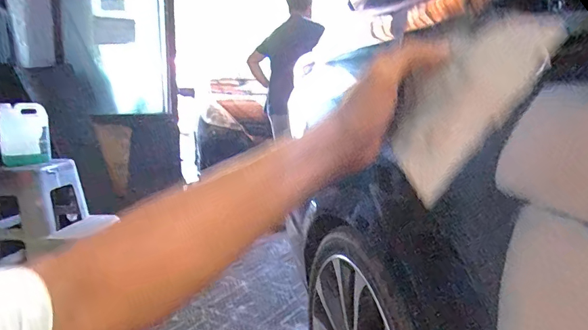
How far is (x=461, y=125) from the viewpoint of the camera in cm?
31.6

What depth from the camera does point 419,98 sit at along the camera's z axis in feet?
1.152

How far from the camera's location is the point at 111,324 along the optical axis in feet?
1.033

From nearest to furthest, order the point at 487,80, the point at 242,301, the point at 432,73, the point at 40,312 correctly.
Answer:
the point at 40,312
the point at 487,80
the point at 432,73
the point at 242,301

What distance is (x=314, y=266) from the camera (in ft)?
3.500

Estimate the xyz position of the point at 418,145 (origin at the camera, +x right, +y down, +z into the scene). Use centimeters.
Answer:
(10.2, -1.6, 34.0)

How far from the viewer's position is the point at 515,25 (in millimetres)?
291

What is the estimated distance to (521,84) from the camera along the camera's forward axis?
289 mm

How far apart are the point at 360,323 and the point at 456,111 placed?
0.673 m

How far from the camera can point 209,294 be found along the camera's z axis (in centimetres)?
190.7

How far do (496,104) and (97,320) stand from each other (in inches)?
13.12

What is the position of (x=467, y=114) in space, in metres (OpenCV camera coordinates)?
(0.131, -0.038, 0.313)

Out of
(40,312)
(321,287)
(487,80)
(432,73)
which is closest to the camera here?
(40,312)

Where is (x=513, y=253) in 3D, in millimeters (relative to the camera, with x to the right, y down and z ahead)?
(220, 89, 418)

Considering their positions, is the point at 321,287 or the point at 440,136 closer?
the point at 440,136

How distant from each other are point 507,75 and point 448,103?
4.7 cm

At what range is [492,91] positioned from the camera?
0.302m

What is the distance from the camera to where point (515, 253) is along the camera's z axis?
1.368 ft

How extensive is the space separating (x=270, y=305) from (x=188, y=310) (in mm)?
346

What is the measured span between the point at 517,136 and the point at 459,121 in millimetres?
157

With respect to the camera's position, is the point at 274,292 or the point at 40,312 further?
the point at 274,292

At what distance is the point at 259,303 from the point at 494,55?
167.9 cm
